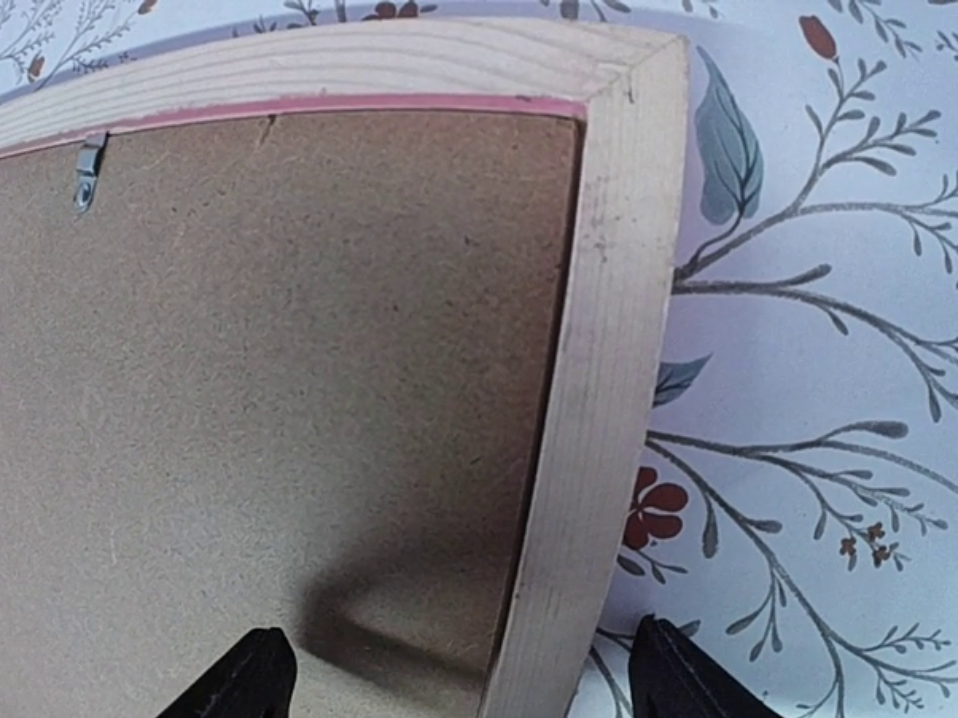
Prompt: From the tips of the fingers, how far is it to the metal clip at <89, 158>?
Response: I estimate 5.4 inches.

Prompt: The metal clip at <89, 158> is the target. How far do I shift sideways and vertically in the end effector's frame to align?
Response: The gripper should go 3.5 inches left and 3.6 inches up.

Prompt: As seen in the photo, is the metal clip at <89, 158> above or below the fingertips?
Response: The metal clip at <89, 158> appears above the fingertips in the photo.

